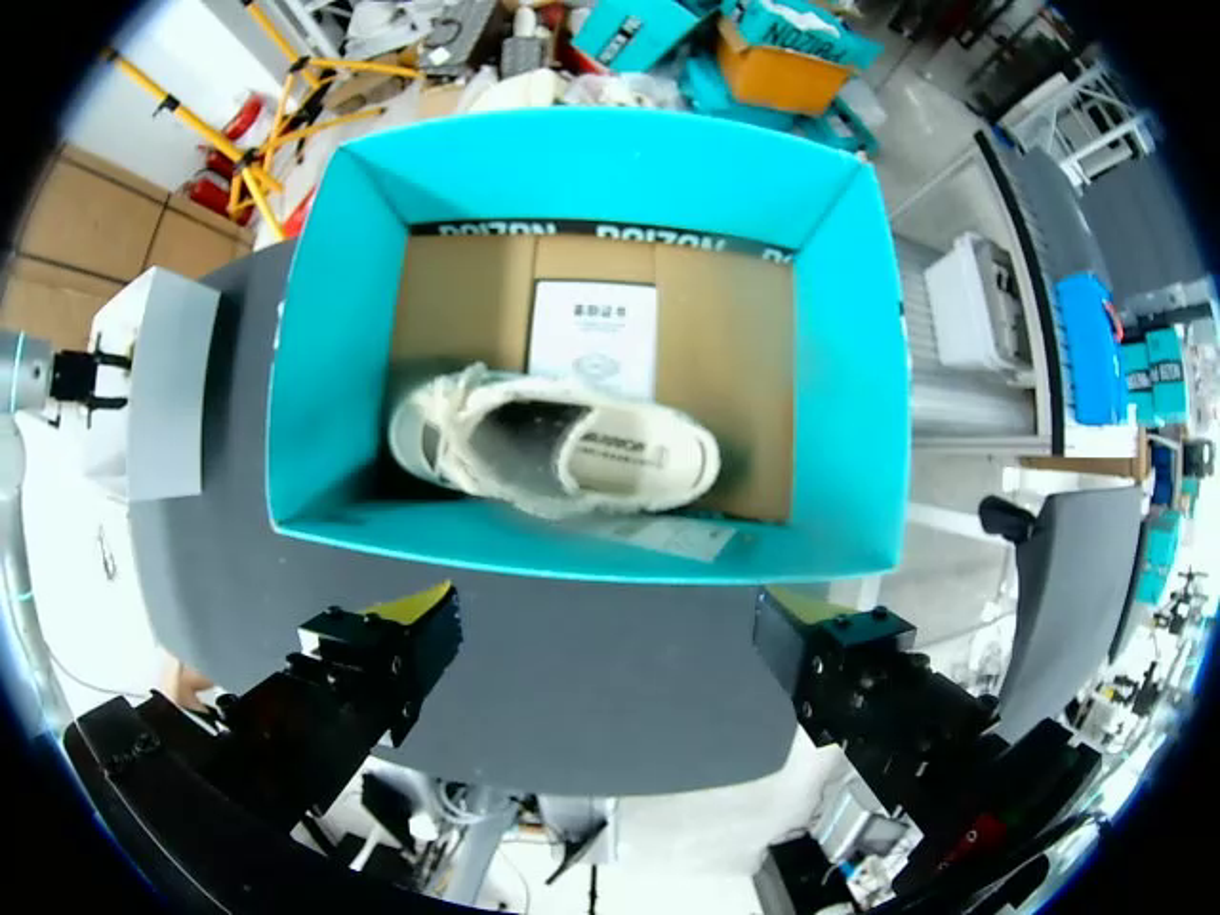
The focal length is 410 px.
In image terms, the vertical direction the shoebox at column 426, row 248 must move to reach the shoe is down.
To be horizontally centred in the photo, the shoebox would need to move right.
The displacement taking the white card at column 591, row 328 to the shoe at column 548, row 447, expressed in the camera's left/right, up/down and forward/back, is 2.8 cm left, 10.5 cm down and 5.9 cm back.
